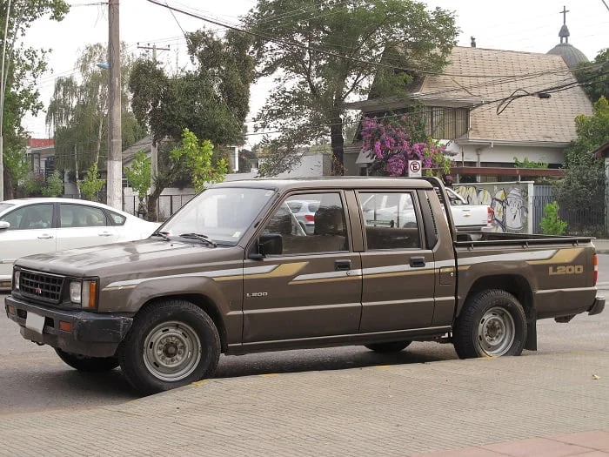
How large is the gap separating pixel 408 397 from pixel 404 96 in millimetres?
41782

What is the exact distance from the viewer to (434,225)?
828cm

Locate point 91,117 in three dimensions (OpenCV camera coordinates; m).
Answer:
(-16.63, -8.70, 68.81)

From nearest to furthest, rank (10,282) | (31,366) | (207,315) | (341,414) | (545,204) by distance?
1. (341,414)
2. (207,315)
3. (31,366)
4. (10,282)
5. (545,204)

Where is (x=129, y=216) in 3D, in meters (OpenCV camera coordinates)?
(-2.98, -0.21, 14.97)

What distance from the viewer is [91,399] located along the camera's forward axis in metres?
7.14

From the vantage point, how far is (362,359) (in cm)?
919

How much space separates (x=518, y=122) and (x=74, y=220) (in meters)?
38.1

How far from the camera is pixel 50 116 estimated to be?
70.8m

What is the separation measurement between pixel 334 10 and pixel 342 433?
150 ft

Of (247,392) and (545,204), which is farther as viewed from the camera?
(545,204)

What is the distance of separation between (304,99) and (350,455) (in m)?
47.1

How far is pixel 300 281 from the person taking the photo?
24.6ft

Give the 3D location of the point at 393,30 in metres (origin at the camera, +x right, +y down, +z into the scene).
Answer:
(4.96, -11.03, 48.94)

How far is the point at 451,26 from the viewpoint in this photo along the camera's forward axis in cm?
4872

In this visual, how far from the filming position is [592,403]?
655cm

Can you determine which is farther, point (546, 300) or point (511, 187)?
point (511, 187)

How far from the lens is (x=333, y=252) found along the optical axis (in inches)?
304

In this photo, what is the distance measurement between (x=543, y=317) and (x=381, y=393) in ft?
9.78

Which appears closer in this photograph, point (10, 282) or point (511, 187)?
point (10, 282)

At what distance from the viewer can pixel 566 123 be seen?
50188 mm

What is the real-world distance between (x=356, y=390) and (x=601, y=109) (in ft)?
144

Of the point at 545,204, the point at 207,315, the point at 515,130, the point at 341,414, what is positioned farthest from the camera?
the point at 515,130
